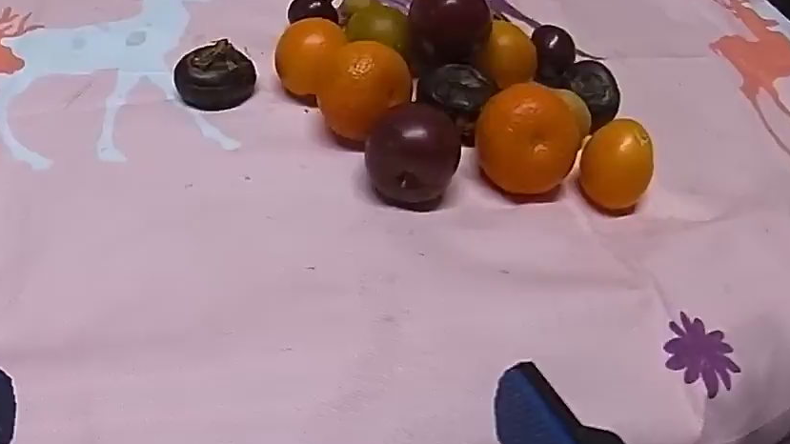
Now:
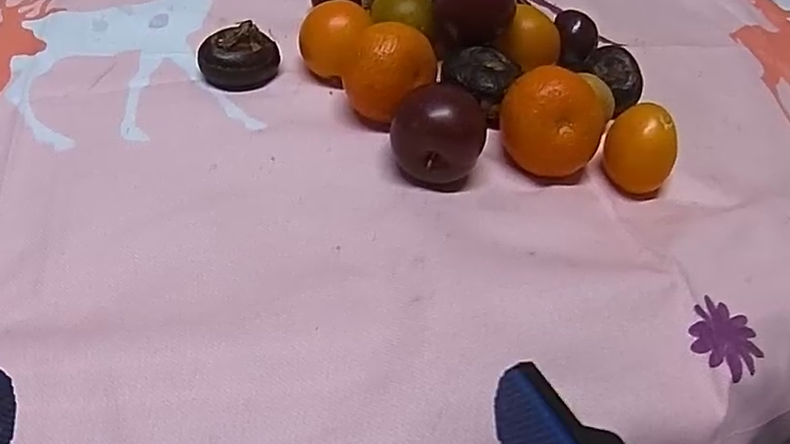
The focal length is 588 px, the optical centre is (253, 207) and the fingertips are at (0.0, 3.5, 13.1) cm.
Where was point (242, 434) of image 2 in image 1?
out of view
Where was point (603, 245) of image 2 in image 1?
[579, 259]
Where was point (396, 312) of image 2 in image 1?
[369, 329]
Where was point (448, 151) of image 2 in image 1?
[422, 170]
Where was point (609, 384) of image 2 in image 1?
[587, 398]
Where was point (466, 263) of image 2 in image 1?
[439, 281]
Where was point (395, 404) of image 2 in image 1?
[365, 422]
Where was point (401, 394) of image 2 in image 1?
[372, 413]
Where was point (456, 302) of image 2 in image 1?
[429, 319]
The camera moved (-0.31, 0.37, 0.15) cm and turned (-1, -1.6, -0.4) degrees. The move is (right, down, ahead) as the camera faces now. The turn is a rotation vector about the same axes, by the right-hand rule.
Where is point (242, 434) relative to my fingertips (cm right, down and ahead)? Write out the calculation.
Same point in image 1: out of view, so can't triangulate
Estimated depth: about 15.5 cm
Right of the camera: about -0.3 cm
Down from the camera: about 6.3 cm
Offset = (right, down, depth) - fingertips = (-0.3, 6.3, 15.5) - (0.0, 3.5, 13.1) = (-0.3, 2.8, 2.4) cm
Between the fingers? no
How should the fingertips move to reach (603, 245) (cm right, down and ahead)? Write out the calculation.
Same point in image 1: (579, 259)
Lens distortion: too large to triangulate
Estimated depth: about 19.1 cm
Right of the camera: about 13.1 cm
Down from the camera: about 1.4 cm
Offset = (right, down, depth) - fingertips = (13.1, 1.4, 19.1) - (0.0, 3.5, 13.1) = (13.1, -2.1, 6.0) cm
Between the fingers? no
